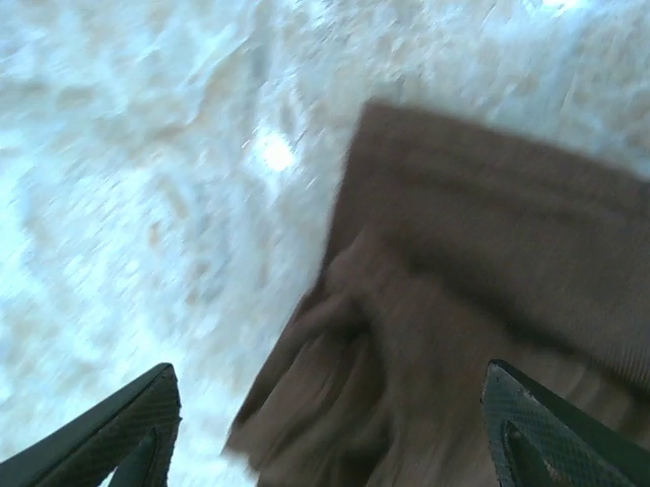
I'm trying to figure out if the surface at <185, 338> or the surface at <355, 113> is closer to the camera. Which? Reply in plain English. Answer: It looks like the surface at <355, 113> is nearer.
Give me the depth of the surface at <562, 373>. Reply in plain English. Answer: Maybe 15.7 centimeters.
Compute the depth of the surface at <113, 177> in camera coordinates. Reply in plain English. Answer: Depth: 16.7 centimeters.
